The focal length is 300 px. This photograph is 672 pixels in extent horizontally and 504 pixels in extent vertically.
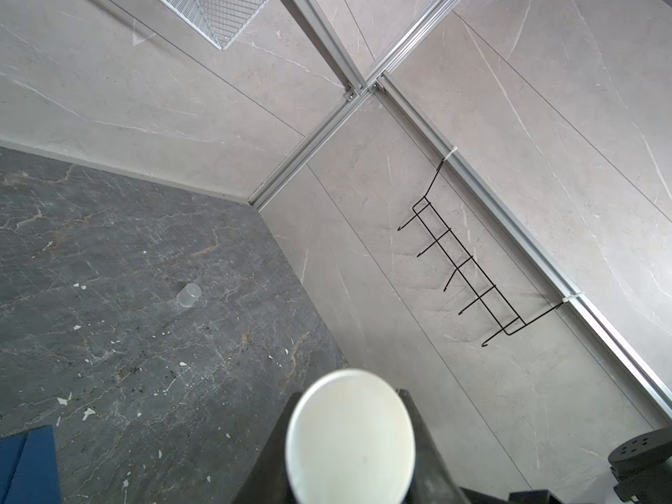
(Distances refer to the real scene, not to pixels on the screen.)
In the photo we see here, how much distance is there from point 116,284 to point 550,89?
33.94 inches

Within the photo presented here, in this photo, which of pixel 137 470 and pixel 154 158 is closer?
pixel 137 470

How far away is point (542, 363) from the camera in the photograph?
61.5cm

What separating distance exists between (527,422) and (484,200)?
1.467 ft

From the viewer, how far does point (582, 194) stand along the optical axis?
590 millimetres

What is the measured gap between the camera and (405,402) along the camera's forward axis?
0.294 ft

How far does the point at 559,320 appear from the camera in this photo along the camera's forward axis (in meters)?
0.602

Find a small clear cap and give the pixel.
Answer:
[190, 295]

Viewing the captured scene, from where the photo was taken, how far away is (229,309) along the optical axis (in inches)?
21.57

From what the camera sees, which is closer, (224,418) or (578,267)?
(224,418)

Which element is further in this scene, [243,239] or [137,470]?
[243,239]

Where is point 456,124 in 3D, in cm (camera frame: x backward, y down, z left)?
(-69.6, -28.6, -29.0)

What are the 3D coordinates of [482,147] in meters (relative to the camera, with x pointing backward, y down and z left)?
(-0.672, -0.227, -0.340)

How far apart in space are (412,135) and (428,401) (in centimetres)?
60.2

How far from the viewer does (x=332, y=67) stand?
2.213 ft

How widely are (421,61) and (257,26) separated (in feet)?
1.386

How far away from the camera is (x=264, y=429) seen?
45.5 cm

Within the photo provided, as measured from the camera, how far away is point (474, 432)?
0.671m
